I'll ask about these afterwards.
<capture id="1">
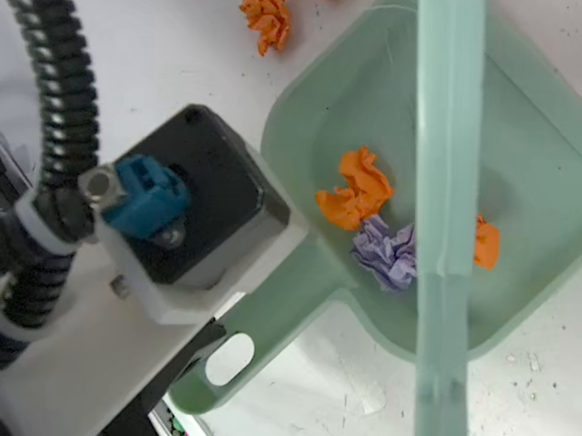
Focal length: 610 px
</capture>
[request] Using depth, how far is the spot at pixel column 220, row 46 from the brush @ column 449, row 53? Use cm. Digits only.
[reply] 28
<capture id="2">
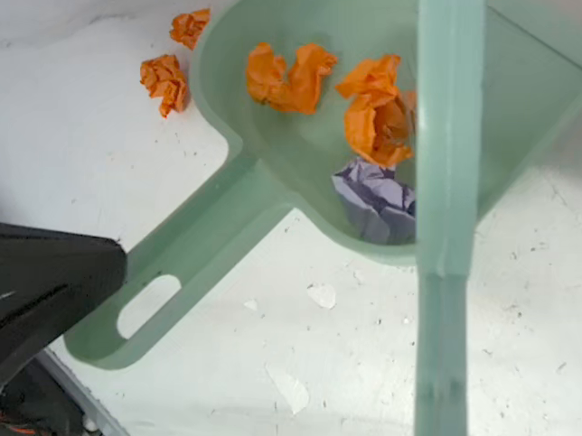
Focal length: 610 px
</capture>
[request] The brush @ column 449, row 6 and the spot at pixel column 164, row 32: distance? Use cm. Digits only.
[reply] 34
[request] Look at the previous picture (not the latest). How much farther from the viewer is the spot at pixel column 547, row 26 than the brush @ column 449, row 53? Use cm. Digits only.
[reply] 16
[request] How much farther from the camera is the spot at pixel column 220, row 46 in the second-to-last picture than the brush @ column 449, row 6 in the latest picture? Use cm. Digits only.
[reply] 27
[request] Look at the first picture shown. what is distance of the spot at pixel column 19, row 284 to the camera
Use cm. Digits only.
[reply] 14
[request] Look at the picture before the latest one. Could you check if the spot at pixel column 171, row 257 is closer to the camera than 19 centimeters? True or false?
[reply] True
